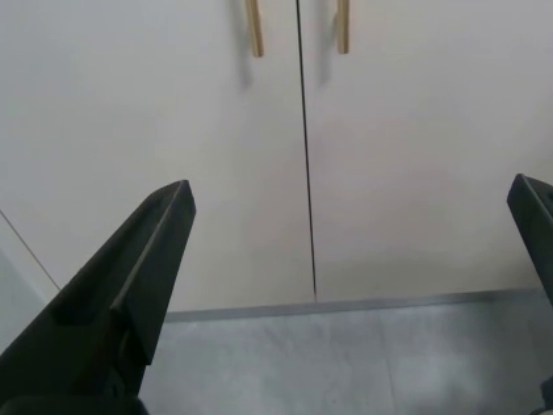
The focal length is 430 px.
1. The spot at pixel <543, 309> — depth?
75.6 cm
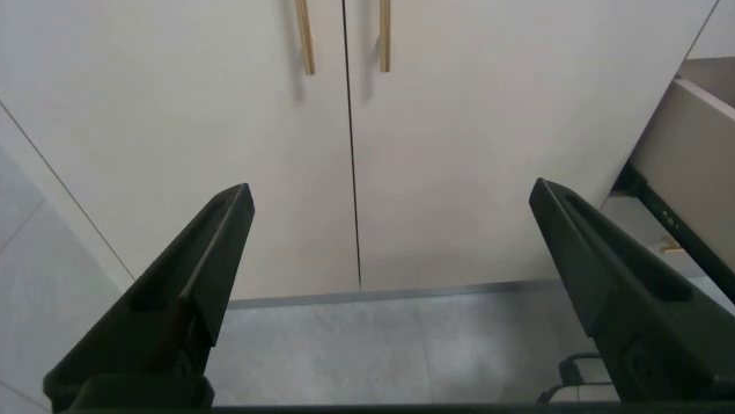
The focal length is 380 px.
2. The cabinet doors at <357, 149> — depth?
47.9 cm
